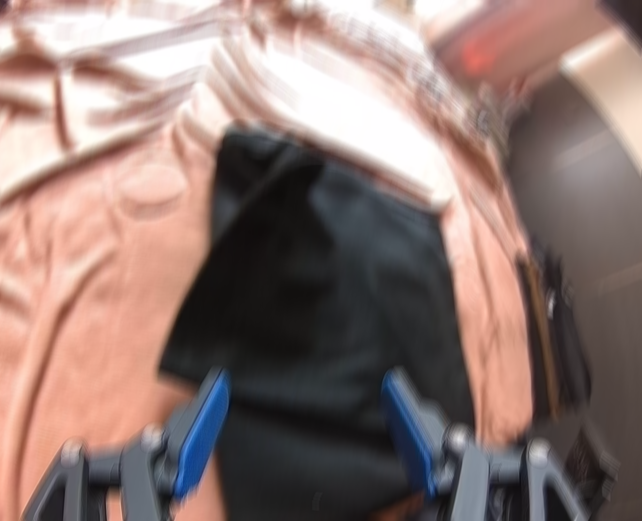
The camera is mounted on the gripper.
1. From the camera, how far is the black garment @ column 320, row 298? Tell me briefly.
193mm.
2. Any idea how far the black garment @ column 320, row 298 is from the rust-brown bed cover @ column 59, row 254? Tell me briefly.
Roughly 167mm in a straight line.
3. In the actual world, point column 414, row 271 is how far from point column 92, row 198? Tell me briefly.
About 267mm, straight-line.
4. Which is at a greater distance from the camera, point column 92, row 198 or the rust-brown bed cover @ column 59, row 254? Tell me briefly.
Looks like point column 92, row 198.
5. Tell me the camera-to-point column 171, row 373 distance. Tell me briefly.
Its depth is about 131mm.
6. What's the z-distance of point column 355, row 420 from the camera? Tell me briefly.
Looks like 166mm.
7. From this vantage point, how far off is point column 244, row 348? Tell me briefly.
About 155mm.
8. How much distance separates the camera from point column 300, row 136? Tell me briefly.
Roughly 266mm.
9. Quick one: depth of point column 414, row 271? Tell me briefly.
Maybe 270mm.
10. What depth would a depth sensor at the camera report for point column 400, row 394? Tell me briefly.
Approximately 96mm.
